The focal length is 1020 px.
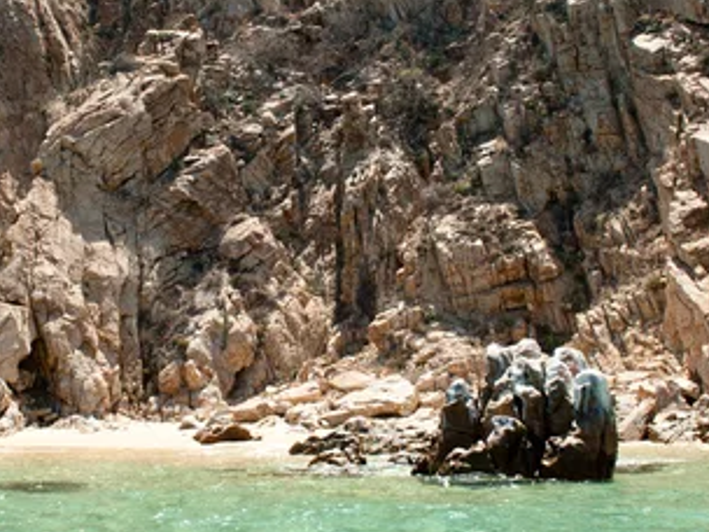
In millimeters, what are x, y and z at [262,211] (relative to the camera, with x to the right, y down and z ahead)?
(-3000, -1782, 32891)

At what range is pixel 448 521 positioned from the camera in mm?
10782

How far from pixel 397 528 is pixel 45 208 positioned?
21.4 meters

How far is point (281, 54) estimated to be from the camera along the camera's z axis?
37.1 m

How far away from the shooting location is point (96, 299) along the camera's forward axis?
28.5m

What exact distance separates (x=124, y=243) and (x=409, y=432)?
14300mm

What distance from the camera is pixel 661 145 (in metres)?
27.7

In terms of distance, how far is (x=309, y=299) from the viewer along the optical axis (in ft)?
101

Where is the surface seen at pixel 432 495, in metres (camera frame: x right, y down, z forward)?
(0.95, 2.87, 12.93)

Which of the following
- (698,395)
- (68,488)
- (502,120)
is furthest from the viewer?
(502,120)

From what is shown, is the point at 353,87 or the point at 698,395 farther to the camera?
the point at 353,87

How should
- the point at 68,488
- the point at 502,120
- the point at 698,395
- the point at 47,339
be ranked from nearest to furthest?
1. the point at 68,488
2. the point at 698,395
3. the point at 47,339
4. the point at 502,120

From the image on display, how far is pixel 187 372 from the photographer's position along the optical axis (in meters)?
28.0

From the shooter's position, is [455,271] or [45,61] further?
[45,61]

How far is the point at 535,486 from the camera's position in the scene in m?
13.8

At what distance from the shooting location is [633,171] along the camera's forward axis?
94.4 ft

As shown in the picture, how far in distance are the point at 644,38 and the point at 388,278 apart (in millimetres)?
9651

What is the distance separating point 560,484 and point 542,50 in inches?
819

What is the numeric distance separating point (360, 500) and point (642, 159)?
737 inches

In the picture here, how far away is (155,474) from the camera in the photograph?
16.4 metres

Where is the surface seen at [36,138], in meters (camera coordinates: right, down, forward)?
(-11.33, -4.55, 35.14)

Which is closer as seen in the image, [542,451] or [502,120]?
[542,451]

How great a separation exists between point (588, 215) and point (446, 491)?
1678 centimetres
